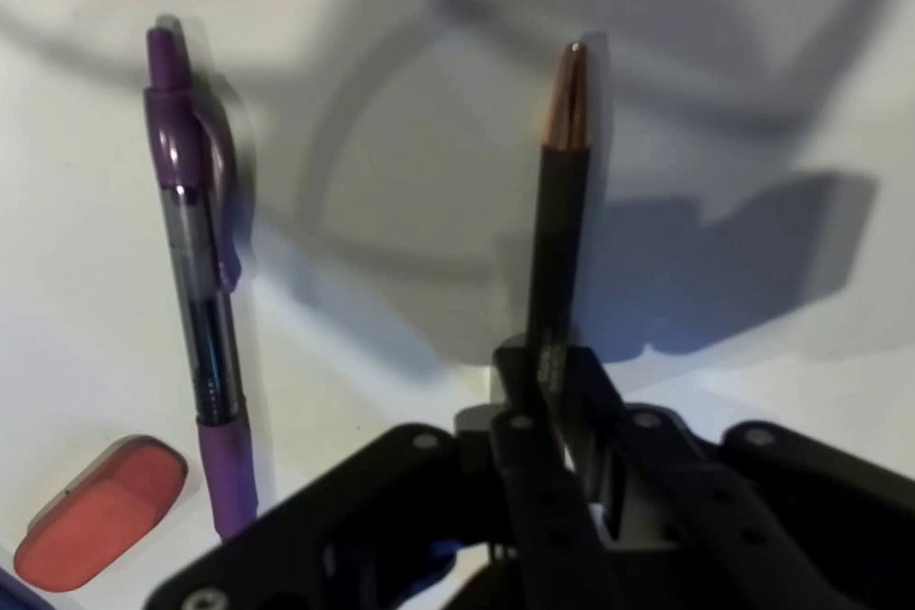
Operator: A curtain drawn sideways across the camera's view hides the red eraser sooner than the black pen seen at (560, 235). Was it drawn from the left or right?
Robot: Left
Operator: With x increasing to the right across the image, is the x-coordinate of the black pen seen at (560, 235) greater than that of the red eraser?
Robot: Yes
